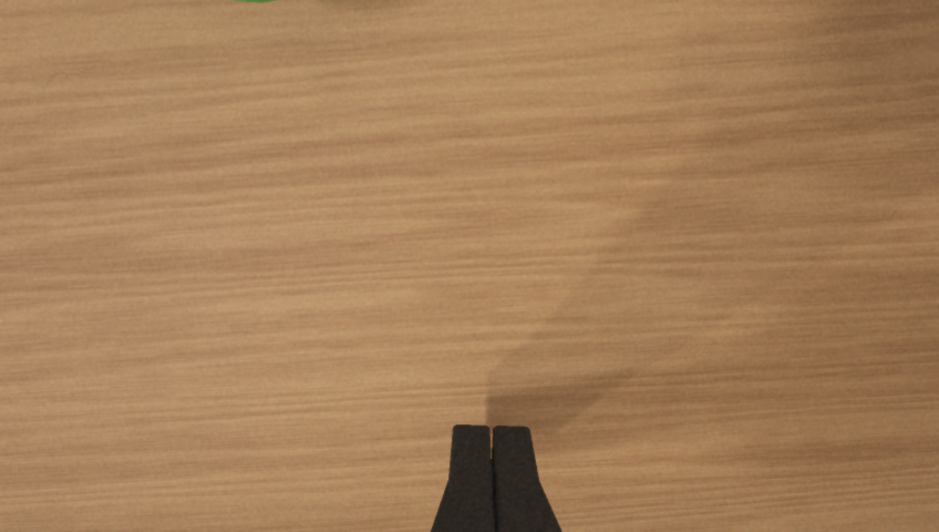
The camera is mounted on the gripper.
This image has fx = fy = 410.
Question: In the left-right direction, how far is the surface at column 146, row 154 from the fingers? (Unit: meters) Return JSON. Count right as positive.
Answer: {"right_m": -0.077}

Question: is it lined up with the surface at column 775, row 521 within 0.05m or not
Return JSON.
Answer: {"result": false}

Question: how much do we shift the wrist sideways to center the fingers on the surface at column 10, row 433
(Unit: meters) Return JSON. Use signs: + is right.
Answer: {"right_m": -0.132}

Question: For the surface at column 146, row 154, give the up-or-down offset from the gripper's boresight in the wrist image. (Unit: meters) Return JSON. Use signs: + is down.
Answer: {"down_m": -0.075}

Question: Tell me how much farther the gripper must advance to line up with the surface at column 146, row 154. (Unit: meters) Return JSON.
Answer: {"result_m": 0.006}

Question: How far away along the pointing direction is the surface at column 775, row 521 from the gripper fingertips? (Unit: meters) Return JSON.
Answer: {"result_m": 0.014}

